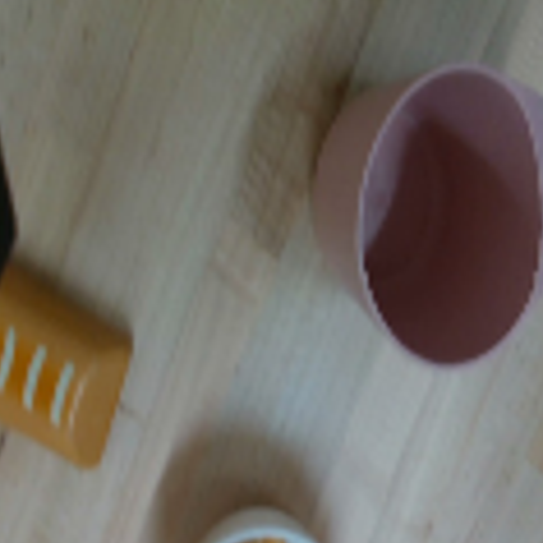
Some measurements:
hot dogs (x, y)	Not in frame.
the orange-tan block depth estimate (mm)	277
